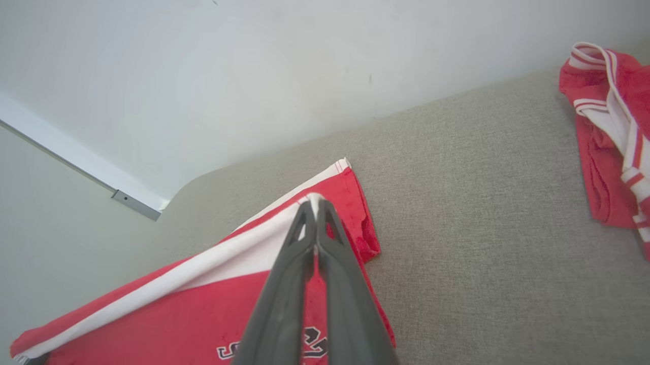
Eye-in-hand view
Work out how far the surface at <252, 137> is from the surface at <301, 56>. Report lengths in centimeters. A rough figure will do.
27 cm.
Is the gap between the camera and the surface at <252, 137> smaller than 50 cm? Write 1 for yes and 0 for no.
0
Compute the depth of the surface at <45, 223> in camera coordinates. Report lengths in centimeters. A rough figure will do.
83 cm.
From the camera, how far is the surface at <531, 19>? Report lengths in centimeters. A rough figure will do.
35 cm.
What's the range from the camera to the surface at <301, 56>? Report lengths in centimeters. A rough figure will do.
47 cm.
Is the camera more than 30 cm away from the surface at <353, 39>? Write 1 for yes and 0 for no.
1
